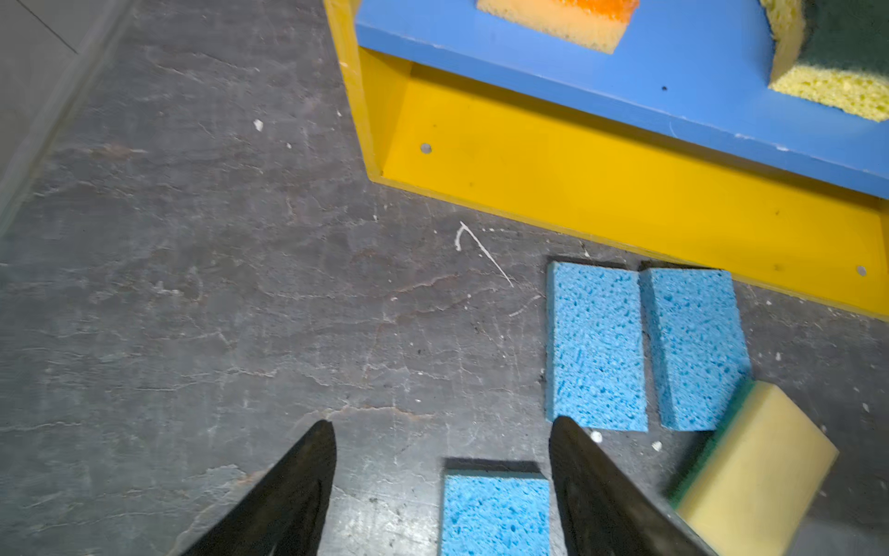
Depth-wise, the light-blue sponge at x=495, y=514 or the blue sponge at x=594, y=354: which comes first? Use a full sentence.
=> Looking at the light-blue sponge at x=495, y=514 and the blue sponge at x=594, y=354, the camera sits closer to the light-blue sponge.
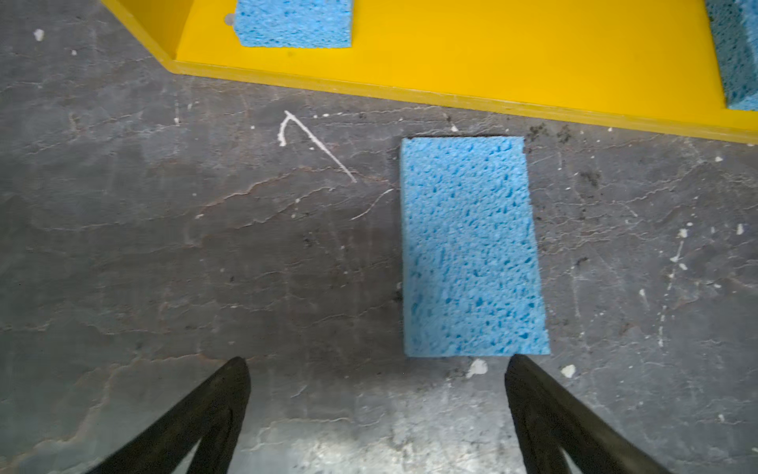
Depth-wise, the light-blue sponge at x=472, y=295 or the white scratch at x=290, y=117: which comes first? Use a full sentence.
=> Looking at the light-blue sponge at x=472, y=295 and the white scratch at x=290, y=117, the camera sits closer to the light-blue sponge.
